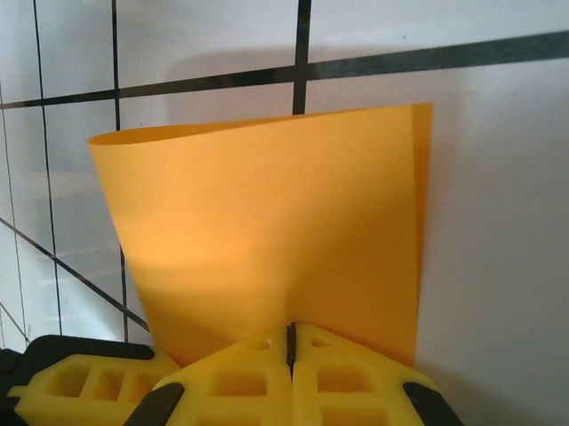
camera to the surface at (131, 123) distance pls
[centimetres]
14.3 cm

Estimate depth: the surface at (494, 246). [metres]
0.063 m

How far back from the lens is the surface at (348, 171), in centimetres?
7.3 cm

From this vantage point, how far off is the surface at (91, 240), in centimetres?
18.6 cm

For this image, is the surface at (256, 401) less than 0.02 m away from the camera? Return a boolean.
False

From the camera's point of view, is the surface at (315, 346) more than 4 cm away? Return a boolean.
True

